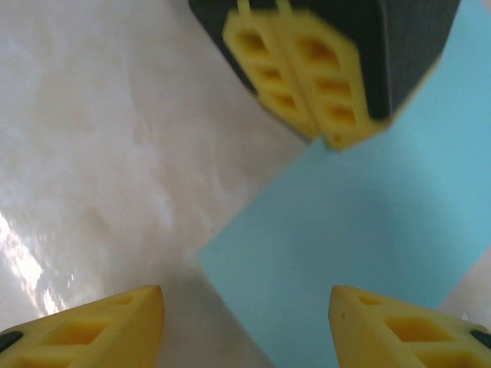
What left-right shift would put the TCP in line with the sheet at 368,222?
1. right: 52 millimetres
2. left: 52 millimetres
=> 1
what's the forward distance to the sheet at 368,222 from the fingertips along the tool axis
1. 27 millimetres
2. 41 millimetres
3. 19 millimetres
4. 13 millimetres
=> 2
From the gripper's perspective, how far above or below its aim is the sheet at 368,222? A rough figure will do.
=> Up: 3 millimetres
